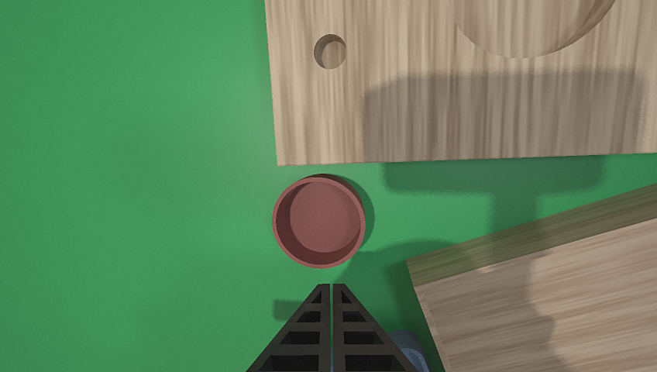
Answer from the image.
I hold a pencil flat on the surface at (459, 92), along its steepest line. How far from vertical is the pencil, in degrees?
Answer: 90
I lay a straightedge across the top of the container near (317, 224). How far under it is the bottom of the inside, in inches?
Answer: 0.5
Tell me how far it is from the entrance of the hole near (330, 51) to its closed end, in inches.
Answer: 0.3
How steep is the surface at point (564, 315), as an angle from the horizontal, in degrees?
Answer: 0
